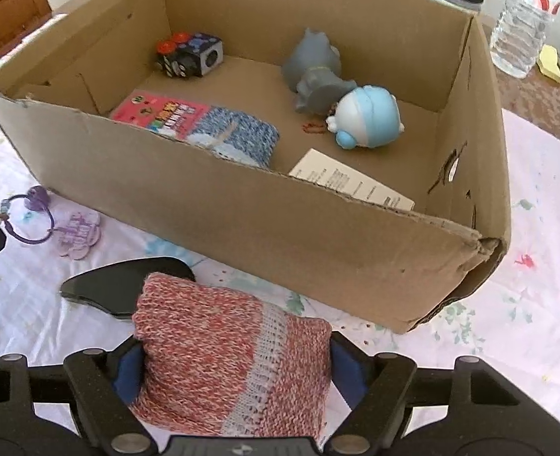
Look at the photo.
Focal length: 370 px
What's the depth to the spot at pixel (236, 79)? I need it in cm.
32.0cm
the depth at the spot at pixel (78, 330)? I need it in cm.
19.4cm
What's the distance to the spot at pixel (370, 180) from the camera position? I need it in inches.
9.0in
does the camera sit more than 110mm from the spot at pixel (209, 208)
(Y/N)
Y
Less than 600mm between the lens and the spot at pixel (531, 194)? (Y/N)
Y
